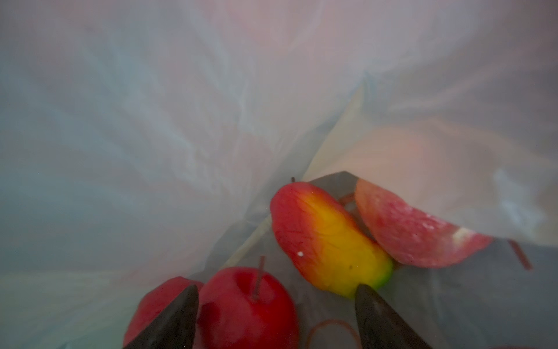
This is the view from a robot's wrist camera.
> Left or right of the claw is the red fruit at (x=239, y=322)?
left
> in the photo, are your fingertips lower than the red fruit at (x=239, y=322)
no
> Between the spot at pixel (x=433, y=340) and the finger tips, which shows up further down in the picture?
the spot at pixel (x=433, y=340)
